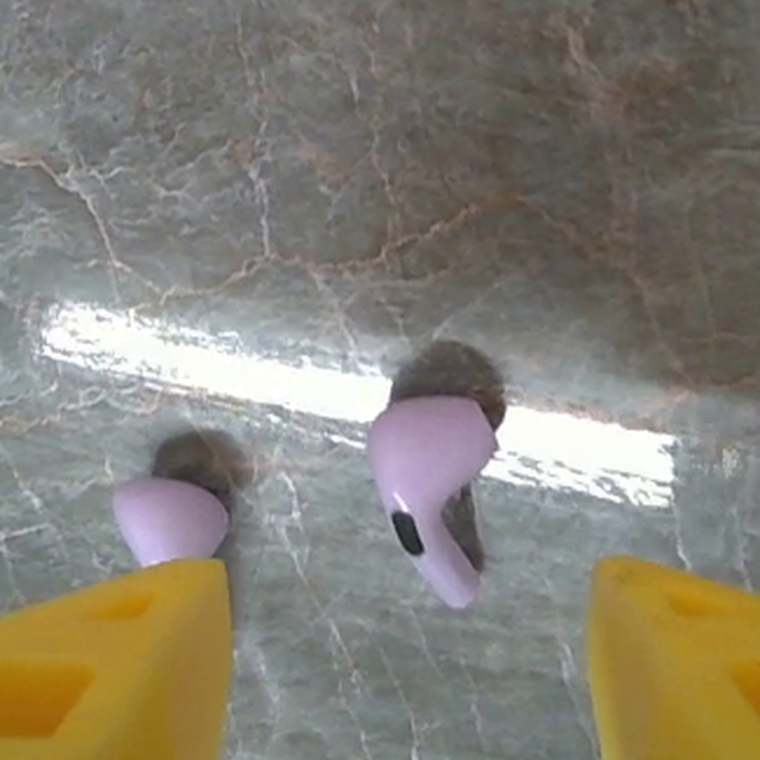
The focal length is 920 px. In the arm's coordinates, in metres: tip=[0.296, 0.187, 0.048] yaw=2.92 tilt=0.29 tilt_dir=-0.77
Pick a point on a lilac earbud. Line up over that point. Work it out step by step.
Lilac earbud: at (433, 447)
Spot straight below the gripper: (453, 481)
Gap right in the picture: about -0.003 m
Gap up in the picture: about 0.003 m
Picture right, in the arm's axes = (cos(yaw), sin(yaw)) = (cos(2.92), sin(2.92)) = (-0.976, 0.220)
Picture up, in the arm's axes = (-sin(yaw), cos(yaw)) = (-0.220, -0.976)
Move = gap right * picture right + gap up * picture up = -0.003 * (-0.976, 0.220) + 0.003 * (-0.220, -0.976) = (0.002, -0.004) m
Target = tip + move = (0.296, 0.187) + (0.002, -0.004) = (0.298, 0.183) m
Distance to move = sqrt(0.002^2 + (-0.004)^2) = 0.004 m
Lined up before moving (within 0.02 m)? 0.004 < 0.02, so yes
